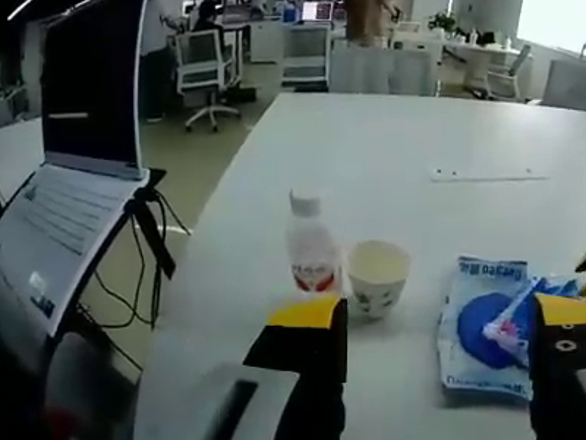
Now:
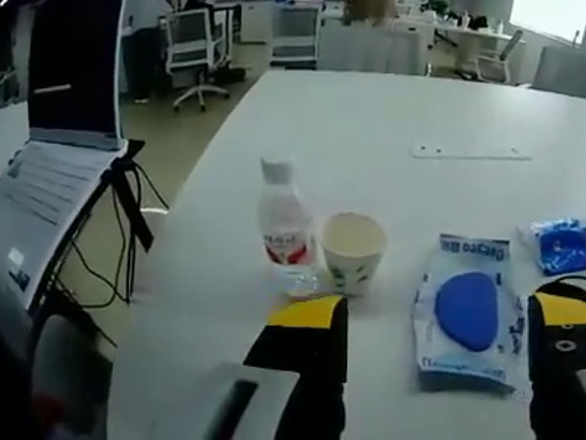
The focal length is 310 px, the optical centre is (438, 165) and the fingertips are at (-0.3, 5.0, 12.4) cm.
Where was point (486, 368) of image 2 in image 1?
[506, 384]
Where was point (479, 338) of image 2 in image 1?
[500, 355]
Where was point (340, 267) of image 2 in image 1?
[367, 293]
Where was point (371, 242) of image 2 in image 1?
[397, 270]
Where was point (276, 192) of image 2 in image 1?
[304, 224]
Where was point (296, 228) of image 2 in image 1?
[324, 258]
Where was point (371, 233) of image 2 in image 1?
[396, 261]
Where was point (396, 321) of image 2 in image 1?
[419, 342]
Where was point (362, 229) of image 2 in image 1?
[388, 257]
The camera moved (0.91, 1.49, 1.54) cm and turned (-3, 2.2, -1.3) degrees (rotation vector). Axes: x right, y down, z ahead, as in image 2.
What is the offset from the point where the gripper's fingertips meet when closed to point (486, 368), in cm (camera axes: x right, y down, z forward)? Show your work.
Match in image 1: (506, 384)
Lens distortion: too large to triangulate
Depth by eye ≈ 26.7 cm
Right of the camera ≈ 4.9 cm
Down from the camera ≈ 20.9 cm
From the fingertips = (right, down, depth) − fingertips = (4.9, 20.9, 26.7) − (-0.3, 5.0, 12.4) = (5.2, 15.9, 14.3) cm
Between the fingers? no
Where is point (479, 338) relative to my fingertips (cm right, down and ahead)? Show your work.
Match in image 1: (500, 355)
Lens distortion: too large to triangulate
Depth by eye ≈ 30.4 cm
Right of the camera ≈ 4.6 cm
Down from the camera ≈ 19.1 cm
From the fingertips = (right, down, depth) − fingertips = (4.6, 19.1, 30.4) − (-0.3, 5.0, 12.4) = (4.9, 14.1, 18.0) cm
Between the fingers? no
